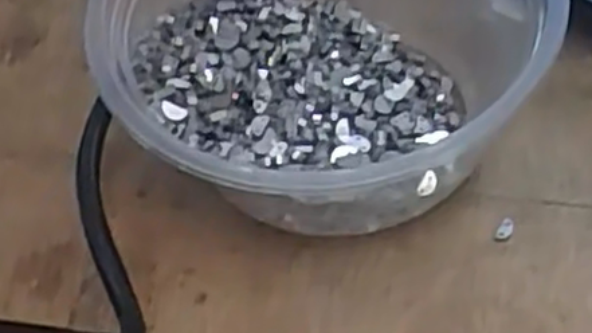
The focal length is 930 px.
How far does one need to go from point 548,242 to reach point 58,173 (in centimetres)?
13.8

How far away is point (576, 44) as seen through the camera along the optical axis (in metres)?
0.276

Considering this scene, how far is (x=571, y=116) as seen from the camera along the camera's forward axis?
264 millimetres

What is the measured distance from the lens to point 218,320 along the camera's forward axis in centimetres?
24.4

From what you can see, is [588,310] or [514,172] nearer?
[588,310]

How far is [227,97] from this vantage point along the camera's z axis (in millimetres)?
241

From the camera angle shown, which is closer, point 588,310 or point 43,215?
point 588,310

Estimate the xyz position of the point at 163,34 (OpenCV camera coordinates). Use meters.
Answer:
(-0.034, -0.034, 0.248)

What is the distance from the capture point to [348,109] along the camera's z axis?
0.247 meters

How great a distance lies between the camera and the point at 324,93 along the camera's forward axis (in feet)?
0.821

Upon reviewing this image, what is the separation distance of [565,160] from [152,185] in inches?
4.61

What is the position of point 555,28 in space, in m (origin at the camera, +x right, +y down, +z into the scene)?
(0.059, -0.031, 0.206)

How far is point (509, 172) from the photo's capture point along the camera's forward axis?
0.844 ft

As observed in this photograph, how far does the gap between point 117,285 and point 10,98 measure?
0.092 m

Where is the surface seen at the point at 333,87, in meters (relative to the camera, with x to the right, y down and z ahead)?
(0.010, -0.021, 0.252)

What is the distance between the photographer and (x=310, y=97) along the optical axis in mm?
250

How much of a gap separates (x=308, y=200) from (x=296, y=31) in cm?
6.7

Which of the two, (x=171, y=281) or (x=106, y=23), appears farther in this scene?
(x=171, y=281)

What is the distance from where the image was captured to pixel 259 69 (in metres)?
0.252

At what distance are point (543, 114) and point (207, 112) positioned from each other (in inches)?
3.92
